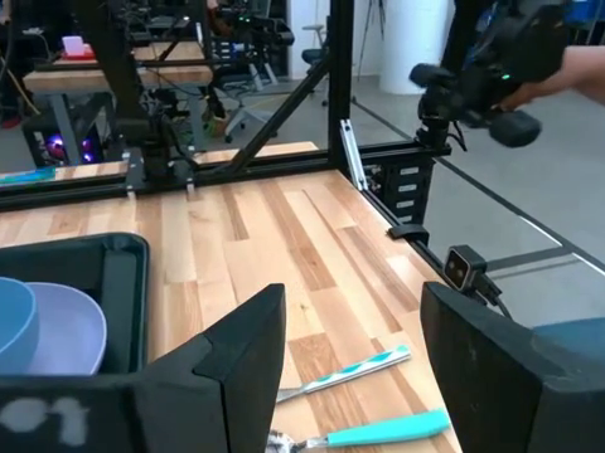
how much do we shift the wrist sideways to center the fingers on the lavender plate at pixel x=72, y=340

10.9 inches left

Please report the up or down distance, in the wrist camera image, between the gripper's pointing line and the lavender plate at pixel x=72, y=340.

8.0 inches down

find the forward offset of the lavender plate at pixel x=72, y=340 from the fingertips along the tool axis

10.6 inches

